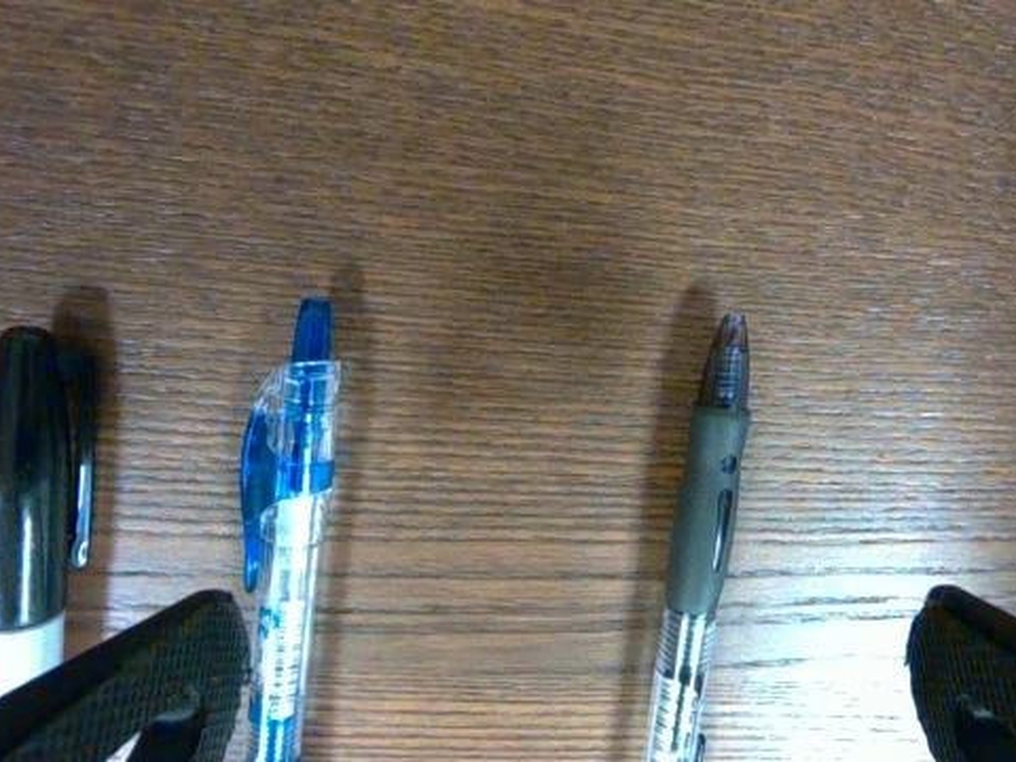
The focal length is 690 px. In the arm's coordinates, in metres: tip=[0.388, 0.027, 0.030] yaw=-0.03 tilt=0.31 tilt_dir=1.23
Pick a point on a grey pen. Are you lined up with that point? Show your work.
Grey pen: at (712, 487)
Going straight down, the gripper lands at: (565, 522)
Gap right in the image ≈ 0.026 m
Gap up in the image ≈ 0.010 m
Image right, in the arm's axes = (cos(yaw), sin(yaw)) = (cos(-0.03), sin(-0.03)) = (1.000, -0.030)
Image up, in the arm's axes = (-sin(yaw), cos(yaw)) = (0.030, 1.000)
Move = gap right × image right + gap up × image up = 0.026 × (1.000, -0.030) + 0.010 × (0.030, 1.000) = (0.026, 0.009) m
Target = tip + move = (0.388, 0.027) + (0.026, 0.009) = (0.414, 0.036) m
Distance to move = √(0.026² + 0.009²) = 0.028 m
Lined up (within 0.02 m)? 0.028 ≥ 0.02, so no
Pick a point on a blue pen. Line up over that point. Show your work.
Blue pen: at (291, 528)
Going straight down, the gripper lands at: (565, 522)
Gap right in the image ≈ -0.049 m
Gap up in the image ≈ 0.005 m
Image right, in the arm's axes = (cos(yaw), sin(yaw)) = (cos(-0.03), sin(-0.03)) = (1.000, -0.030)
Image up, in the arm's axes = (-sin(yaw), cos(yaw)) = (0.030, 1.000)
Move = gap right × image right + gap up × image up = -0.049 × (1.000, -0.030) + 0.005 × (0.030, 1.000) = (-0.049, 0.006) m
Target = tip + move = (0.388, 0.027) + (-0.049, 0.006) = (0.339, 0.033) m
Distance to move = √((-0.049)² + 0.006²) = 0.049 m
Lined up before the move (within 0.02 m)? 0.049 ≥ 0.02, so no
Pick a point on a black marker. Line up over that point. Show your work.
Black marker: at (17, 487)
Going straight down, the gripper lands at: (565, 522)
Gap right in the image ≈ -0.089 m
Gap up in the image ≈ 0.013 m
Image right, in the arm's axes = (cos(yaw), sin(yaw)) = (cos(-0.03), sin(-0.03)) = (1.000, -0.030)
Image up, in the arm's axes = (-sin(yaw), cos(yaw)) = (0.030, 1.000)
Move = gap right × image right + gap up × image up = -0.089 × (1.000, -0.030) + 0.013 × (0.030, 1.000) = (-0.089, 0.016) m
Target = tip + move = (0.388, 0.027) + (-0.089, 0.016) = (0.299, 0.043) m
Distance to move = √((-0.089)² + 0.016²) = 0.090 m
Lined up before the move (within 0.02 m)? 0.090 ≥ 0.02, so no
